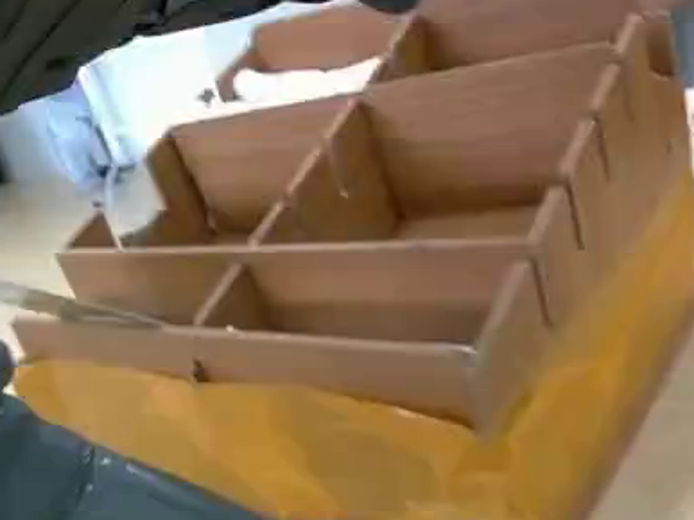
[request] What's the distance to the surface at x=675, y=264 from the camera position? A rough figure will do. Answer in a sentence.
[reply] In this image, the depth of the surface at x=675, y=264 is roughly 0.24 meters.
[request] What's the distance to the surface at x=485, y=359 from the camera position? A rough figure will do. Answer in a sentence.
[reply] In this image, the depth of the surface at x=485, y=359 is roughly 0.16 meters.
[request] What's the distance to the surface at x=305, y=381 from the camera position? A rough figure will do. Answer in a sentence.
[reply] In this image, the depth of the surface at x=305, y=381 is roughly 0.19 meters.
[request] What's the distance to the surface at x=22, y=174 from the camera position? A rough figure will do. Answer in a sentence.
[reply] In this image, the depth of the surface at x=22, y=174 is roughly 1.09 meters.
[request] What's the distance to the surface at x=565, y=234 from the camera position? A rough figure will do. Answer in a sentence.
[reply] In this image, the depth of the surface at x=565, y=234 is roughly 0.19 meters.
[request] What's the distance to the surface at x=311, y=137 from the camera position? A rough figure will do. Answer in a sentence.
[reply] In this image, the depth of the surface at x=311, y=137 is roughly 0.28 meters.
